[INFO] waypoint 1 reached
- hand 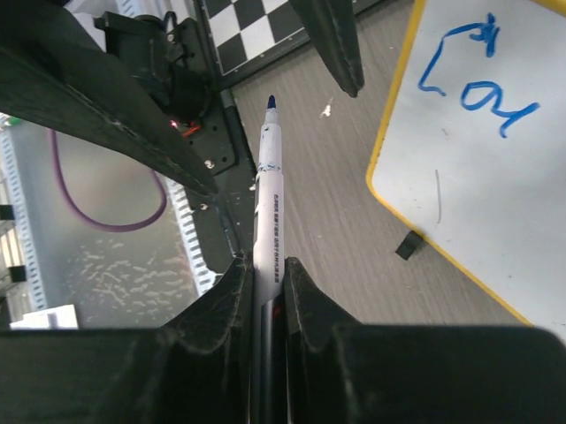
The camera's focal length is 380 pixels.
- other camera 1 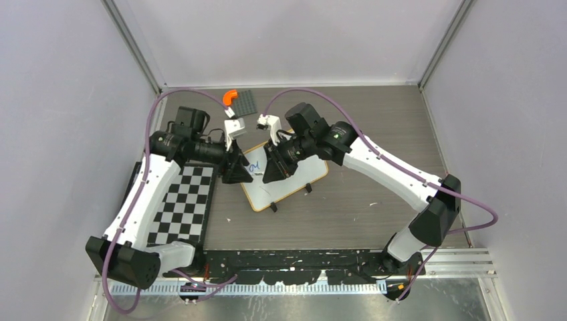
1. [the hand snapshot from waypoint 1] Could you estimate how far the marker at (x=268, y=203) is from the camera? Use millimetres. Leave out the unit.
131
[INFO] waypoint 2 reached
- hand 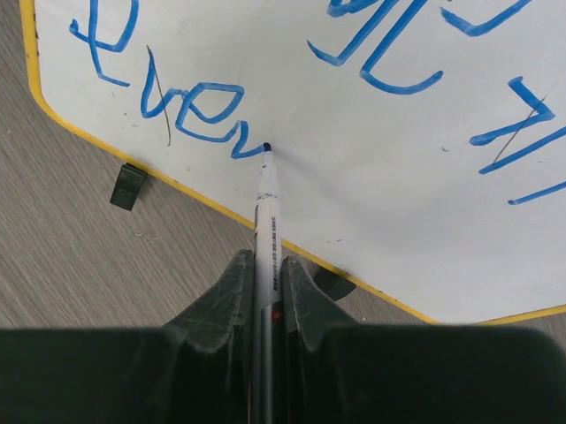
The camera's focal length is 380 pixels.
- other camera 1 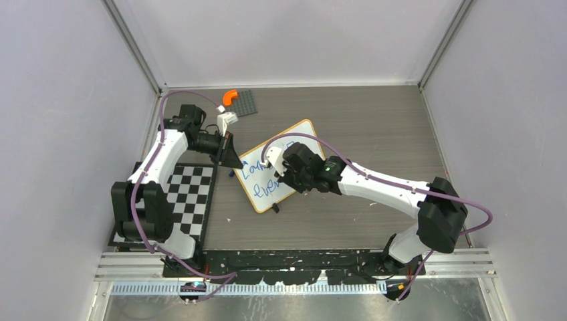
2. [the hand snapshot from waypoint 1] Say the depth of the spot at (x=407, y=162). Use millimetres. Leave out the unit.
284
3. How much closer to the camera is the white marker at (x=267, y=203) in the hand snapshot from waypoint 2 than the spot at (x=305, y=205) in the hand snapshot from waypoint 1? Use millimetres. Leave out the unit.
260
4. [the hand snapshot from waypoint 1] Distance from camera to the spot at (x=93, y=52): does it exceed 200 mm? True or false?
False.
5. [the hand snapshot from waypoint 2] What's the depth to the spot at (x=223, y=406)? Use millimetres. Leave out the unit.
61
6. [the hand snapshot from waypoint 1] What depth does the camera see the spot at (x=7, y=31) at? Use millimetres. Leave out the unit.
77
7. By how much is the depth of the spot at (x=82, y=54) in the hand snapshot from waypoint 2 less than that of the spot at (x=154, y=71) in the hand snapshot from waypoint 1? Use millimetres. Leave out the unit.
196
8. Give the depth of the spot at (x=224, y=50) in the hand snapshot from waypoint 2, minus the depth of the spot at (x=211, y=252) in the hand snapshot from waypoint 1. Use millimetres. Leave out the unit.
-324
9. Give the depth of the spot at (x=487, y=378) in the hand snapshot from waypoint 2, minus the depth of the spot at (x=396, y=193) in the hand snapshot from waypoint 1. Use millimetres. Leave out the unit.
-289
